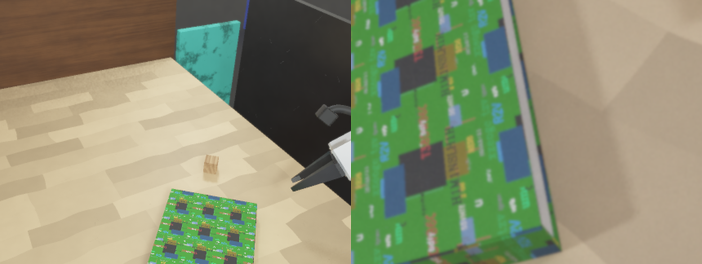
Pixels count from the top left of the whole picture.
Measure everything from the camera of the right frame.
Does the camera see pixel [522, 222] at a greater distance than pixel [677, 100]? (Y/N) N
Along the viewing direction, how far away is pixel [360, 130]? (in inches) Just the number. 10
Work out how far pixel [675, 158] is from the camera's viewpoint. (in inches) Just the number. 9
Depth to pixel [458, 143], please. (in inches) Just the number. 9
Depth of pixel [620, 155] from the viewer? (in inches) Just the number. 9
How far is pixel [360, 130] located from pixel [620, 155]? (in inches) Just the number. 4
